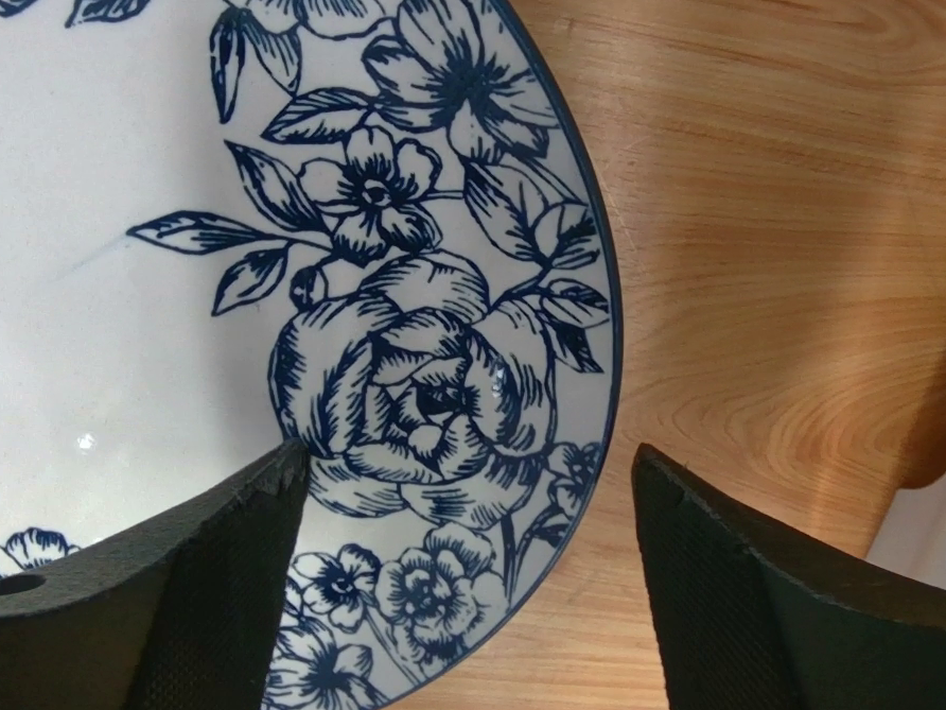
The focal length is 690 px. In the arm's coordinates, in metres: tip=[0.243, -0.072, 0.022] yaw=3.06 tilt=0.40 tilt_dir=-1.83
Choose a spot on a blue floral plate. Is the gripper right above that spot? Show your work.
Blue floral plate: at (128, 278)
Going straight down, the gripper lands at: (466, 456)
Error right in the image ~ -0.065 m
Error up in the image ~ 0.041 m
Image right, in the arm's axes = (cos(yaw), sin(yaw)) = (cos(3.06), sin(3.06)) = (-0.997, 0.082)
Image up, in the arm's axes = (-sin(yaw), cos(yaw)) = (-0.082, -0.997)
Move = error right * image right + error up * image up = -0.065 * (-0.997, 0.082) + 0.041 * (-0.082, -0.997) = (0.061, -0.046) m
Target = tip + move = (0.243, -0.072) + (0.061, -0.046) = (0.304, -0.118) m
Length of the move = sqrt(0.061**2 + (-0.046)**2) = 0.076 m
Lined up (within 0.02 m)? 0.076 >= 0.02, so no
